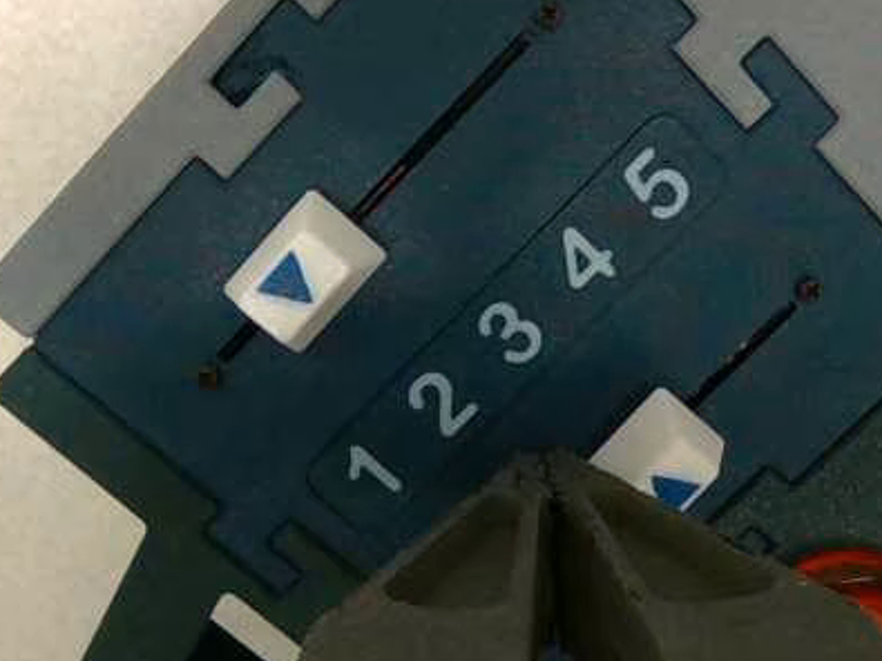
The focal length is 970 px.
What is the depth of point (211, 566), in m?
0.150
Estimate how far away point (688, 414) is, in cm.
14.5
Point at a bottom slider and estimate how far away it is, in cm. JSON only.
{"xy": [662, 456], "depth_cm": 14.2}
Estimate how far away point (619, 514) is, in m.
0.113
